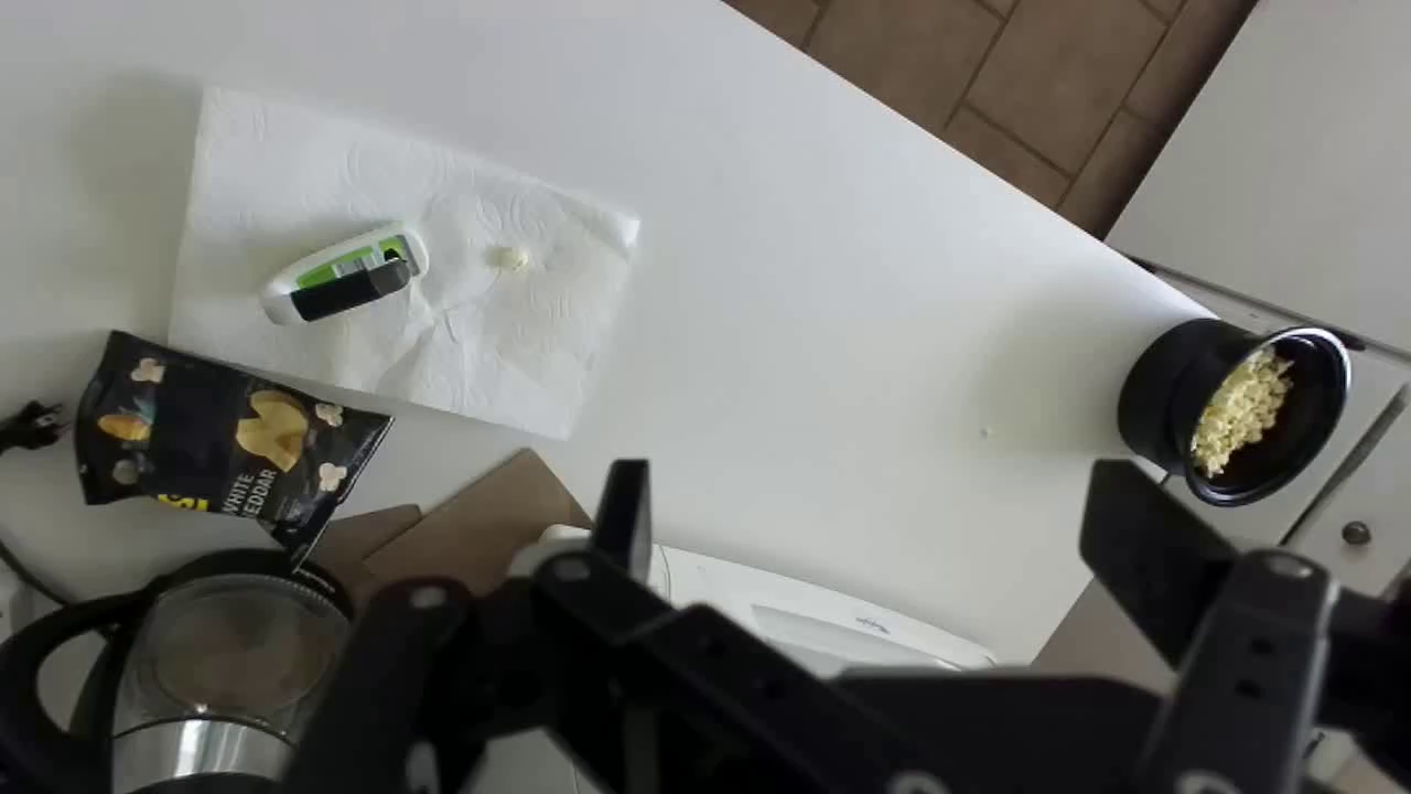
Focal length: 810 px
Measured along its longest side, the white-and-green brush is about 10.3 cm.
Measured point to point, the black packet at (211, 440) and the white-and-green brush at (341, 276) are 14.3 cm apart.
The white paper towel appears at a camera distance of 60.9 cm.
